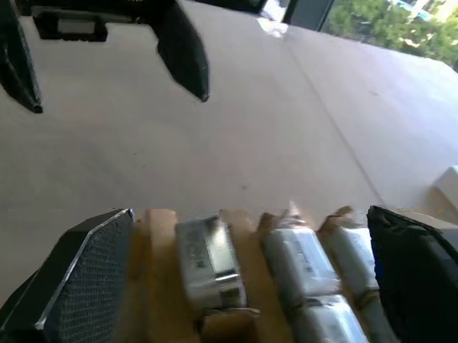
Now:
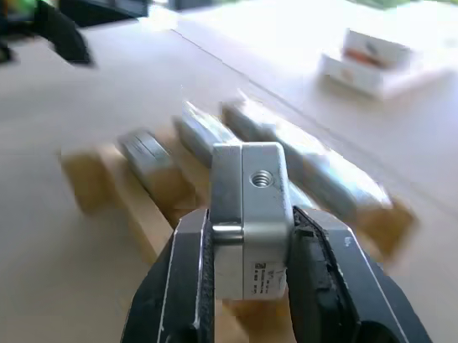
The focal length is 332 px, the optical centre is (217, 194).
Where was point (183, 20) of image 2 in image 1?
[300, 39]
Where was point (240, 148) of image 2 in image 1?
moved
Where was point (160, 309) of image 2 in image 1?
on the gripper
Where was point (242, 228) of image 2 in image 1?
out of view
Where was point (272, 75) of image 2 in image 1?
[376, 157]
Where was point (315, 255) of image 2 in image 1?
on the gripper
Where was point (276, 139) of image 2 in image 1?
hidden
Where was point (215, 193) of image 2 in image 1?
moved
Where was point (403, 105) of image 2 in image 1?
out of view
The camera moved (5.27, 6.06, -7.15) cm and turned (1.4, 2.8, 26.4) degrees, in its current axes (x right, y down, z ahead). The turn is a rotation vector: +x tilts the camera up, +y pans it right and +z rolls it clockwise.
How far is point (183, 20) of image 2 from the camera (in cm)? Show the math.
Match in image 1: (300, 39)
Lens distortion: small
Without the rotation = (300, 39) rotated by (-1.4, -2.8, -26.4) degrees = (209, 33)
Shift in x = 209 − 183 = 26 px
Pixels from centre = 209 − 217 = -8 px
Depth = (focal length × move right − pixels from centre × move ahead) ÷ shift = (332 × 5.27 − (-8) × (-7.15)) ÷ 26 = (1749.64 − 57.2) ÷ 26 = 1692.44 ÷ 26 = 65.1 cm
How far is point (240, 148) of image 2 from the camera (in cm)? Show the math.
Match in image 1: it moved, so can't triangulate
Depth ≈ 10.6 cm
